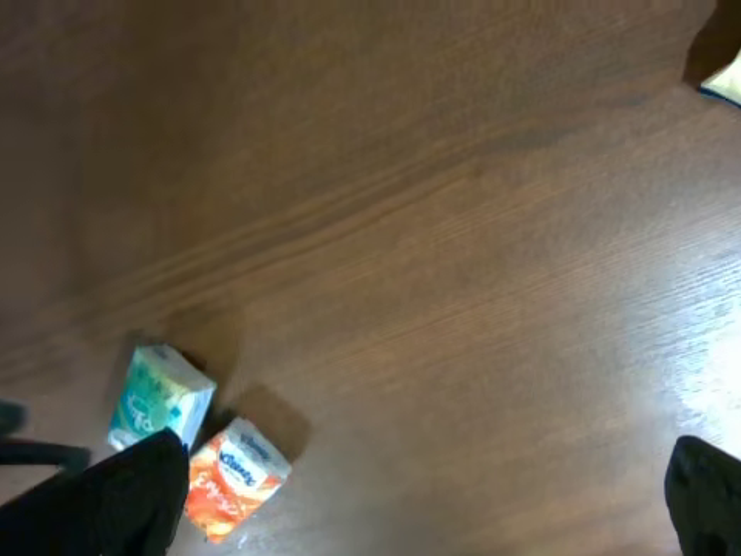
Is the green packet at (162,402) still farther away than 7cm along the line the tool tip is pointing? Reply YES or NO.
YES

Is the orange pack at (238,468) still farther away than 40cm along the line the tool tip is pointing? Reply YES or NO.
NO

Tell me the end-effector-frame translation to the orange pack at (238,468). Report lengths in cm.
left by 12.6, down by 18.5, forward by 17.8

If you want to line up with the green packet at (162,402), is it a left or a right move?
left

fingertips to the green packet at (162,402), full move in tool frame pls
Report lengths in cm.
left by 16.0, down by 12.3, forward by 17.0

